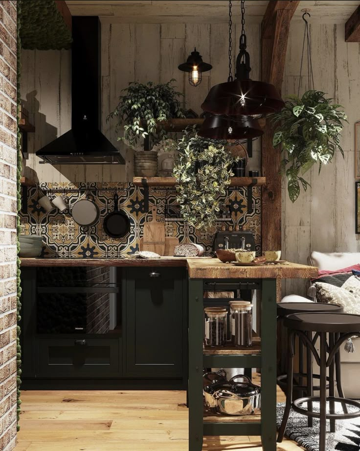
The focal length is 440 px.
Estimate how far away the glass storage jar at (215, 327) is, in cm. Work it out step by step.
Edges: (216, 307), (215, 347)
Actual size ~ 21.1 cm
Size in pixels = sqrt((216 - 215)**2 + (347 - 307)**2) = 40 px
Depth = focal length * actual size / size in pixels = 440 * 21.1 / 40 = 232.1 cm
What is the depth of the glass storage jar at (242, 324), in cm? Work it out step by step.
Edges: (241, 300), (241, 347)
Actual size ~ 24.2 cm
Size in pixels = 347 - 300 = 47 px
Depth = focal length * actual size / size in pixels = 440 * 24.2 / 47 = 226.6 cm
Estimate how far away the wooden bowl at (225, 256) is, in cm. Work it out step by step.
Edges: (215, 254), (235, 254)
Actual size ~ 11.2 cm
Size in pixels = 235 - 215 = 20 px
Depth = focal length * actual size / size in pixels = 440 * 11.2 / 20 = 246.4 cm
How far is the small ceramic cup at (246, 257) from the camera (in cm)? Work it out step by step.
Edges: (235, 256), (255, 256)
Actual size ~ 10.5 cm
Size in pixels = 255 - 235 = 20 px
Depth = focal length * actual size / size in pixels = 440 * 10.5 / 20 = 231.0 cm
